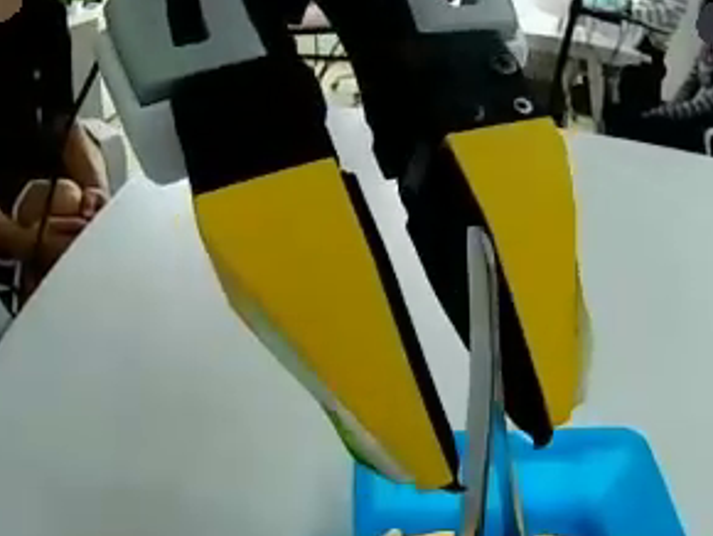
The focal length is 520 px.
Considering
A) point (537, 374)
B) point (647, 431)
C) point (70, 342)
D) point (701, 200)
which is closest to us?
point (537, 374)

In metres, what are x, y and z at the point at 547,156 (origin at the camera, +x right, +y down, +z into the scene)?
(0.030, -0.018, 0.077)

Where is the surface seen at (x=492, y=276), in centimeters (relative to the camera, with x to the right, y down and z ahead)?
(1.9, 0.1, 7.1)

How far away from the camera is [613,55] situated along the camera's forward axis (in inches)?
73.43

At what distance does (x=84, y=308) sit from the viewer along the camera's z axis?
1.111ft

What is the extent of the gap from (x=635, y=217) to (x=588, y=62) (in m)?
1.853

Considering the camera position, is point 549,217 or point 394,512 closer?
point 549,217

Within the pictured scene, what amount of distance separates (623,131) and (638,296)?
1.952 metres

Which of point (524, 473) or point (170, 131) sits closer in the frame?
point (170, 131)

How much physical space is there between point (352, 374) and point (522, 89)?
54 mm

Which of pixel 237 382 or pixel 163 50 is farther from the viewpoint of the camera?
pixel 237 382

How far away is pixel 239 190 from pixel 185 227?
1.265ft

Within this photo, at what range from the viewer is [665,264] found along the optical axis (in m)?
0.400

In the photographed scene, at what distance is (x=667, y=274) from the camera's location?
38.6 centimetres

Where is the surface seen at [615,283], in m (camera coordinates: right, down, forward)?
(0.203, 0.011, 0.373)

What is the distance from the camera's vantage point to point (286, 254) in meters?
0.067

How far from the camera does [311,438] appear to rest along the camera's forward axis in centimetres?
25.4

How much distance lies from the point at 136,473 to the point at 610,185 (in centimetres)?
54.8

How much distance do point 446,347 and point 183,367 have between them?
16.0 cm

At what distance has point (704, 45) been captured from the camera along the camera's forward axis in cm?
167.0

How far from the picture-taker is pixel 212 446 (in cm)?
24.8

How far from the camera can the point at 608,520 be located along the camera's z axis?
19.2 centimetres

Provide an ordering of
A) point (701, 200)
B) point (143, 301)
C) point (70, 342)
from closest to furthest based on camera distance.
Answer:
point (70, 342)
point (143, 301)
point (701, 200)
